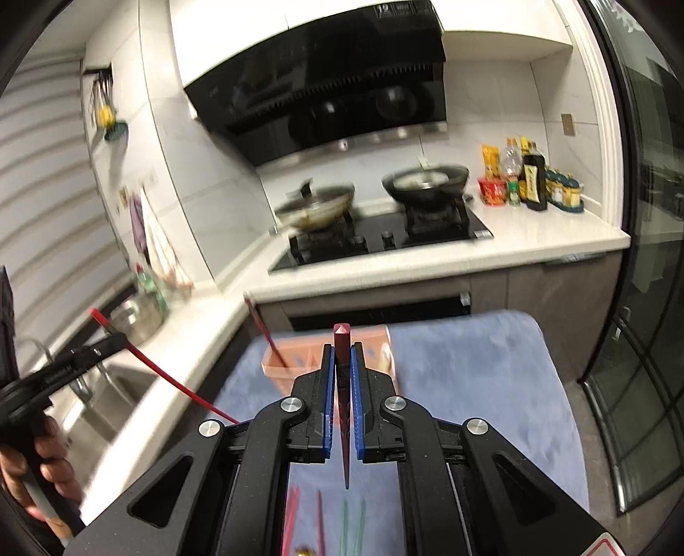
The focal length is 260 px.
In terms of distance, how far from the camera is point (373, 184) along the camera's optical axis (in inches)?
45.14

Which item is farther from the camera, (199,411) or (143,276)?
(143,276)

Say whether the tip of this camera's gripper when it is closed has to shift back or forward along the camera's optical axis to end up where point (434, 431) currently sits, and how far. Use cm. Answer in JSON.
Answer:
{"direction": "back", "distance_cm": 6.6}

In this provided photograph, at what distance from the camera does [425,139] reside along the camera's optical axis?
0.99 metres

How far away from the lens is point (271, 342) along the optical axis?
402mm

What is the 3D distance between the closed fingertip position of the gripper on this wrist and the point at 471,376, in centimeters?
37.8

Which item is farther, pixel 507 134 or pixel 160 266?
pixel 507 134

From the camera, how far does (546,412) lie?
0.29 meters

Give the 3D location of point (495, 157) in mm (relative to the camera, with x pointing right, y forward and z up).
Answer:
(668, 924, 571)

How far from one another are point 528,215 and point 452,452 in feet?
3.32

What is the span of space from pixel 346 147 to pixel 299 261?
1.798ft

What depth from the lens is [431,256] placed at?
703 millimetres

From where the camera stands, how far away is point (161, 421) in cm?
41.1

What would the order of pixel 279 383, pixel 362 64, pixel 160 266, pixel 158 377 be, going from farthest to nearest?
pixel 160 266 > pixel 362 64 > pixel 158 377 > pixel 279 383

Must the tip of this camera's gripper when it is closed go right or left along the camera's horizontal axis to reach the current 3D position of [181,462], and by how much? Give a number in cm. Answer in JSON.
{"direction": "left", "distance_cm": 4.4}

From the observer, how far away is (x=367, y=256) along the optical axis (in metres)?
0.81

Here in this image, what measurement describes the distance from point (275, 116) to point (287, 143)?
14.2 cm

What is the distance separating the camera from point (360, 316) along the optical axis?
2.691 ft

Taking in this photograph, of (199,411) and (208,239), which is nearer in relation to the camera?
(199,411)

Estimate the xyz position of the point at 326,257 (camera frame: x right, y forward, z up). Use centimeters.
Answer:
(-5.7, 88.1, 10.0)

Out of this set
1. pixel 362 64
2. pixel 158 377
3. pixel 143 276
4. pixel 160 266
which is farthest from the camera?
pixel 143 276

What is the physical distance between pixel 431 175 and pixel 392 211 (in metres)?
0.27

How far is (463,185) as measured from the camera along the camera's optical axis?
77.0cm

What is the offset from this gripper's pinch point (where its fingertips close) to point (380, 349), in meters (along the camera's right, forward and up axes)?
(0.054, 0.258, -0.056)

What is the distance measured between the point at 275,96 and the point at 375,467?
1031mm

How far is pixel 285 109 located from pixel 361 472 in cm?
111.3

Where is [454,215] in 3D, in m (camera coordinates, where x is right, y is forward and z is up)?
(0.392, 0.857, 0.255)
